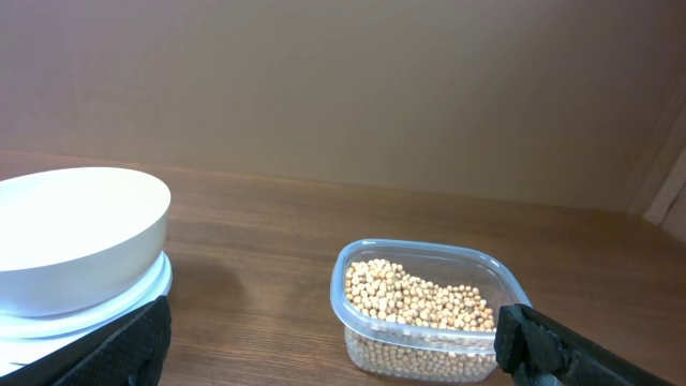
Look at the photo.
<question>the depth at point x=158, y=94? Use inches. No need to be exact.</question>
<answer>23 inches</answer>
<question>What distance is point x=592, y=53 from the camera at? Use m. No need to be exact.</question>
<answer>0.52 meters</answer>
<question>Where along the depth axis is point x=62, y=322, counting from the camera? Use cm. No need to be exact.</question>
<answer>26 centimeters</answer>
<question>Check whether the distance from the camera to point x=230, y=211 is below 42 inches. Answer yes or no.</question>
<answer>yes</answer>
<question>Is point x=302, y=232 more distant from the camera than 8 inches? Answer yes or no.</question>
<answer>yes</answer>
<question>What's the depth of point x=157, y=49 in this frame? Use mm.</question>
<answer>554 millimeters</answer>
